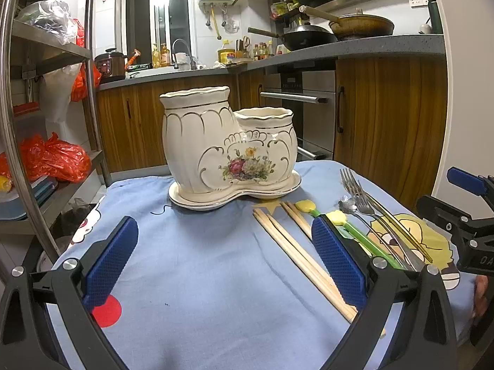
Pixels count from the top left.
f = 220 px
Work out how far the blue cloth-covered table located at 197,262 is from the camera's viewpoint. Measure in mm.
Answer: Around 184 millimeters
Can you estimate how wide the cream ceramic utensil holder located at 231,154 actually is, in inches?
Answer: Around 6 inches
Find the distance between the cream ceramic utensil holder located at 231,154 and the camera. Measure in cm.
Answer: Around 24 centimeters
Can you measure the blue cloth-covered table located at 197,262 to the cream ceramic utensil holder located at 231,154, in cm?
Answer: Around 12 centimeters
